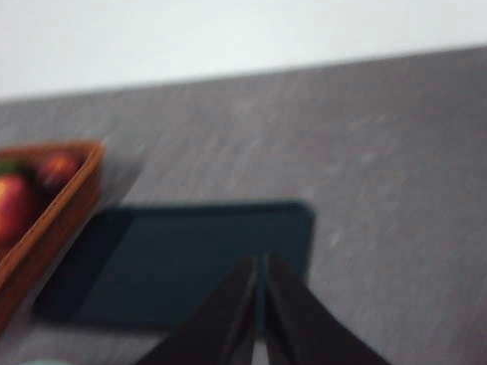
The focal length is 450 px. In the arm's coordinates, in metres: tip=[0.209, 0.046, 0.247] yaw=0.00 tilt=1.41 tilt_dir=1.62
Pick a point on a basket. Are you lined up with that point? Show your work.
Basket: at (16, 266)
Where the gripper would land if lowered straight down: below the image
Offset right in the image ≈ -0.283 m
Offset up in the image ≈ 0.228 m
Image right, in the arm's axes = (cos(yaw), sin(yaw)) = (cos(0.00), sin(0.00)) = (1.000, 0.000)
Image up, in the arm's axes = (-sin(yaw), cos(yaw)) = (0.000, 1.000)
Move = offset right × image right + offset up × image up = -0.283 × (1.000, 0.000) + 0.228 × (0.000, 1.000) = (-0.283, 0.228) m
Target = tip + move = (0.209, 0.046) + (-0.283, 0.228) = (-0.074, 0.274) m
Distance to move = √((-0.283)² + 0.228²) = 0.363 m
Lined up (within 0.02 m)? 0.363 ≥ 0.02, so no
